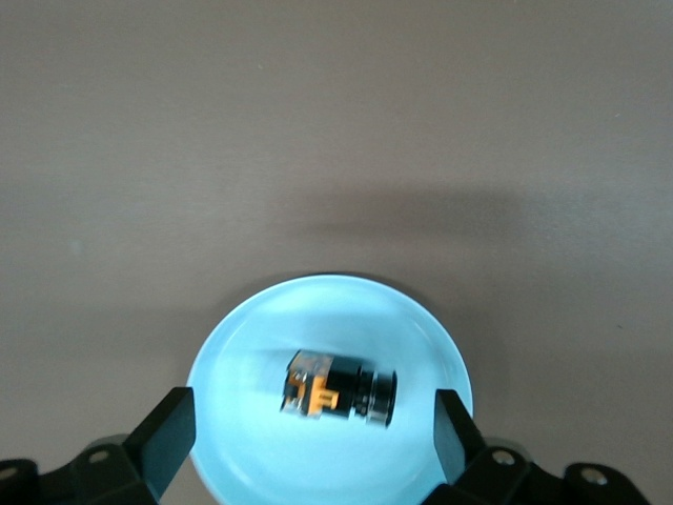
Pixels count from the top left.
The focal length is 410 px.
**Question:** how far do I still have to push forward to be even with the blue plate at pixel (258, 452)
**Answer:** 107 mm.

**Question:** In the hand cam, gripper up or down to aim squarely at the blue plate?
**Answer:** Down.

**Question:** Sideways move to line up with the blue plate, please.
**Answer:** 46 mm left.

